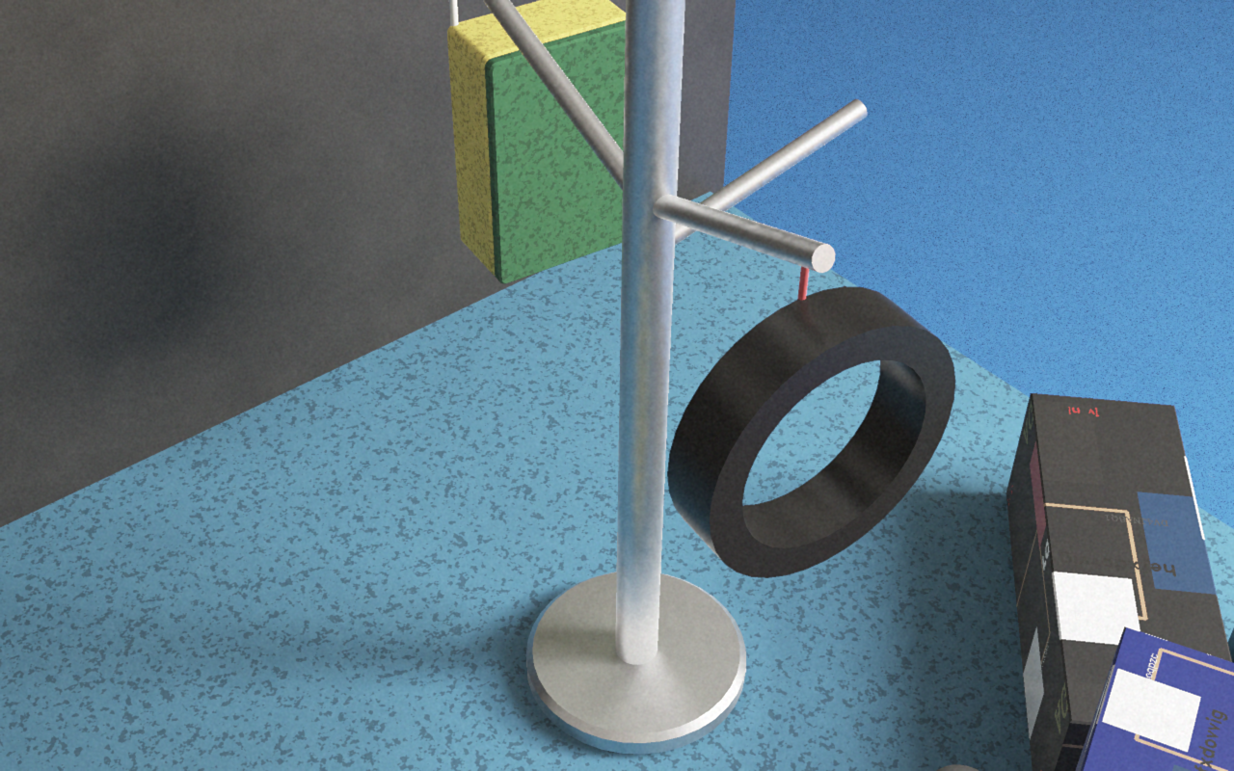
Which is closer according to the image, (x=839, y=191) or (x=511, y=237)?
(x=511, y=237)

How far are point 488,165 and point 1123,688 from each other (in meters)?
0.328

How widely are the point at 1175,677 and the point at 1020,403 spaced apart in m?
0.349

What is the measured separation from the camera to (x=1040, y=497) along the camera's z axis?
0.724 meters

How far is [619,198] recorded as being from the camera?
70.7cm

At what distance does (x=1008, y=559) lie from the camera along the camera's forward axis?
0.785 meters

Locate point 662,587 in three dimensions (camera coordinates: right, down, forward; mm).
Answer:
(22, 97, 750)

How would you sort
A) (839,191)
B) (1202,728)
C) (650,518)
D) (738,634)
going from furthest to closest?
(839,191)
(738,634)
(650,518)
(1202,728)

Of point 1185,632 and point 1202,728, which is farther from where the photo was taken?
point 1185,632

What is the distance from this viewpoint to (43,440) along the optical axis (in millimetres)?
784

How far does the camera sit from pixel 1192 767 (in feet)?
1.679

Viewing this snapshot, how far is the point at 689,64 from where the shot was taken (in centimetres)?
95.4

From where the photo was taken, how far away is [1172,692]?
0.535 meters

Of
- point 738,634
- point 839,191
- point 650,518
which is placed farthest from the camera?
point 839,191

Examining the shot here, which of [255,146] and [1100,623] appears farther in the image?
[255,146]

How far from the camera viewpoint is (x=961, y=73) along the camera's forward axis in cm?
241.9

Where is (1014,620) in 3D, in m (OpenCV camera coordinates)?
(0.192, 0.113, 0.755)

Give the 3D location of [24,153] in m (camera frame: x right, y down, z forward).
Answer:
(-0.263, -0.103, 0.696)

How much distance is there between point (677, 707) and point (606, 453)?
0.183 meters

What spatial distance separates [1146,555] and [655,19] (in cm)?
34.8

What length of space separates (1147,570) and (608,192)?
289 mm

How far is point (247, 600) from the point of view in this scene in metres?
0.759

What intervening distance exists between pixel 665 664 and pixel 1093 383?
4.195ft
